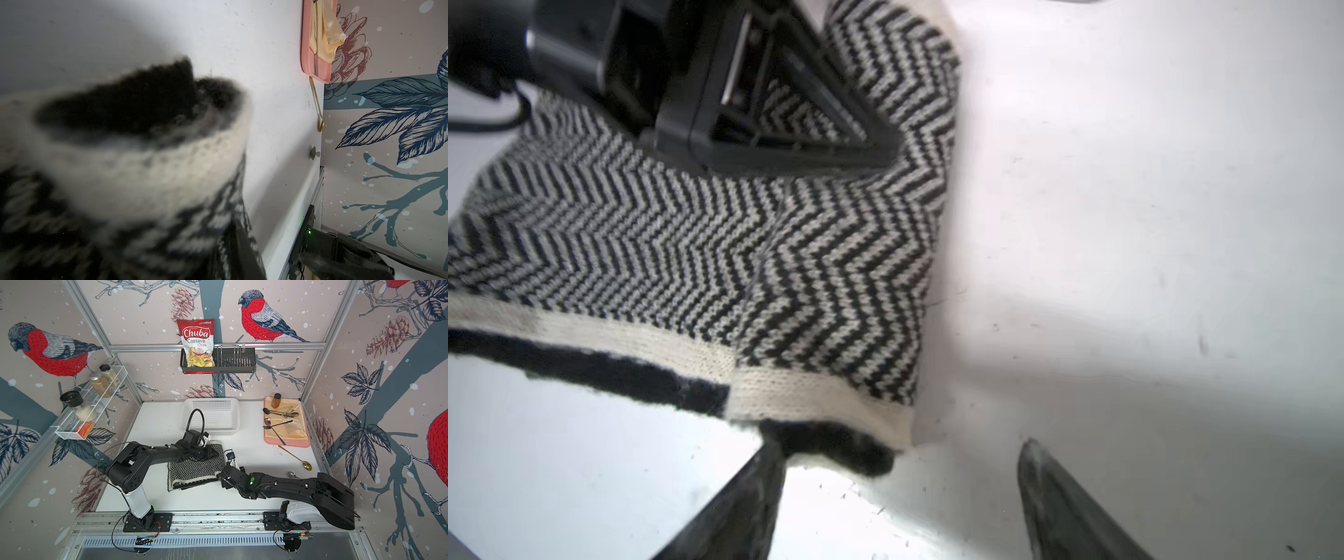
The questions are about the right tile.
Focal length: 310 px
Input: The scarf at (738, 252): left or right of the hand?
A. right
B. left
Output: B
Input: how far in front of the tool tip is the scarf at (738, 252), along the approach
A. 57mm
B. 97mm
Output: B
